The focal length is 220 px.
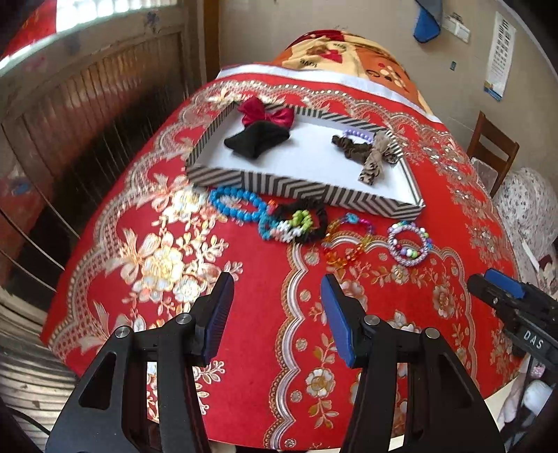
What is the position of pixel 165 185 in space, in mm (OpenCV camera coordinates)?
(-160, -61, 278)

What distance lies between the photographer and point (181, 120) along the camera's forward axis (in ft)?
1.280

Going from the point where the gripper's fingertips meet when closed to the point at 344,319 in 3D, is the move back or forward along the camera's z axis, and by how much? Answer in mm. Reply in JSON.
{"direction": "back", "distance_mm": 51}

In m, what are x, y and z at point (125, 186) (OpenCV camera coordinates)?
(-0.236, -0.065, 0.273)

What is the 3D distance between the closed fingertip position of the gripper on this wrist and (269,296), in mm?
82

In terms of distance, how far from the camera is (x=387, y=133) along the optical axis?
1.217 ft

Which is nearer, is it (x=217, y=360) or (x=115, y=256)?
(x=217, y=360)

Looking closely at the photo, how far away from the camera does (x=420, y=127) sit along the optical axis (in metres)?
0.461

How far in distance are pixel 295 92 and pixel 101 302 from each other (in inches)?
22.07

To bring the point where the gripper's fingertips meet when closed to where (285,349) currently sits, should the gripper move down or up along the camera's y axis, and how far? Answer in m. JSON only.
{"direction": "down", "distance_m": 0.077}

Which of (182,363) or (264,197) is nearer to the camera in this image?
(182,363)

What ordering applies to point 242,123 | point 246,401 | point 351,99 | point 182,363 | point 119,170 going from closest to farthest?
point 182,363 < point 246,401 < point 242,123 < point 119,170 < point 351,99

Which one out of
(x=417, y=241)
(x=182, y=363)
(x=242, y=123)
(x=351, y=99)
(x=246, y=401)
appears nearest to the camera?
(x=182, y=363)

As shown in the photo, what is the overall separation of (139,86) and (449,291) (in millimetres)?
762

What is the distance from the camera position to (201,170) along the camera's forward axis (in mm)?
252

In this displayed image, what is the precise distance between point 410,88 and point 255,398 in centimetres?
90.3

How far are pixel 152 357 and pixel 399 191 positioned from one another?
0.367 m

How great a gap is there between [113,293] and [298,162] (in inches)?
12.27

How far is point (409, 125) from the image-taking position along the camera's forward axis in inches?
18.02

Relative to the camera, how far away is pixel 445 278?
0.741 ft

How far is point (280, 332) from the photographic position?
0.185 m

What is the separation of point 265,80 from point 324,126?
22.6 centimetres

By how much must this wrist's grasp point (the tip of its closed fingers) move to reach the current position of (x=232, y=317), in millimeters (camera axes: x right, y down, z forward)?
(-41, 50, 59)

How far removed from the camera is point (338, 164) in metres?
0.330

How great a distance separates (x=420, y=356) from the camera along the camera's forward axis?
5.7 cm

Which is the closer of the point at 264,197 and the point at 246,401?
the point at 246,401

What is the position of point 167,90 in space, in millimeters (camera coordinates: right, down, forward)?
(-343, -435, 514)
